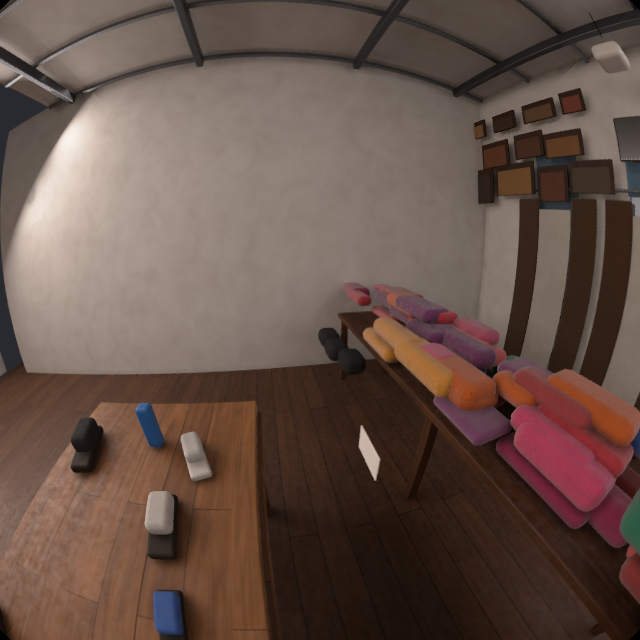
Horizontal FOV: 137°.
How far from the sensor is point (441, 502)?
144.3 centimetres

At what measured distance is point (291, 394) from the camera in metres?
2.897

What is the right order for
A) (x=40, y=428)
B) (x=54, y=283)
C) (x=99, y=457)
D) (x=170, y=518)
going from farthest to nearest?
1. (x=54, y=283)
2. (x=40, y=428)
3. (x=99, y=457)
4. (x=170, y=518)

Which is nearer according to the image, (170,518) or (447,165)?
(170,518)

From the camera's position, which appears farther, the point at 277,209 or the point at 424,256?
the point at 424,256

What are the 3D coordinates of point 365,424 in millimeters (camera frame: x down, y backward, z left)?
(987, -2381, -430)

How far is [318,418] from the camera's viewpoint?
2487 mm

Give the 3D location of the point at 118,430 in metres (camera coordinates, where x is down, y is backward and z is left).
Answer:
(0.568, -1.026, 1.037)

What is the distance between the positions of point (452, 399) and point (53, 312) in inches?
189.38

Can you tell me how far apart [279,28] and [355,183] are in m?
2.227

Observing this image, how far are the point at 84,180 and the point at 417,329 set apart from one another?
4.226 meters

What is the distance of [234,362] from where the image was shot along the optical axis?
132.75 inches

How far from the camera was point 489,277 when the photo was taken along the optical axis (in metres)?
3.593

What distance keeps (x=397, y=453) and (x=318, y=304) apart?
6.611 ft

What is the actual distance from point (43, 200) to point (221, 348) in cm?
360.5

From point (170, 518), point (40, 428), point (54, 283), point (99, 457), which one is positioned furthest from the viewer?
point (54, 283)

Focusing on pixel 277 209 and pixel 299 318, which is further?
pixel 299 318

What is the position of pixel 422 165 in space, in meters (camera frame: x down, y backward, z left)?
(-2.110, -3.064, -1.400)

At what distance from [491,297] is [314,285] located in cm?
276.0

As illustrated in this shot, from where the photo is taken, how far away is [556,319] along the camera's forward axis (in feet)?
7.531

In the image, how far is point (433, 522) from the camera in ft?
4.250

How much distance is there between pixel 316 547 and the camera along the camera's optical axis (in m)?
1.200

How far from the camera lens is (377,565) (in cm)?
105.4
